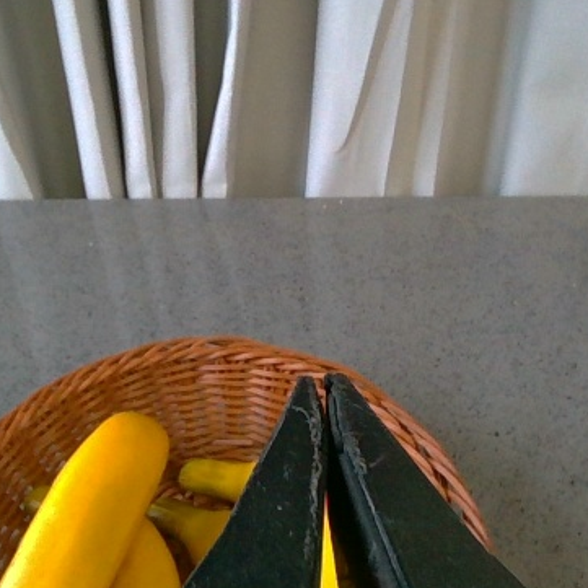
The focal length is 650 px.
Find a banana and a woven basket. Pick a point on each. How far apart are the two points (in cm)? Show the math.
Banana: at (54, 583), depth ≈ 21.0 cm
Woven basket: at (217, 391), depth ≈ 35.0 cm
Difference across the image ≈ 5.3 cm
Depth difference = 35.0 - 21.0 = 14.0 cm
Distance = √(difference across the image² + depth difference²) = √(5.3² + 14.0²) = 15.0 cm
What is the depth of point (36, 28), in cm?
55.8
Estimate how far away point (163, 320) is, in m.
0.480
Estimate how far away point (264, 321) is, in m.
0.476
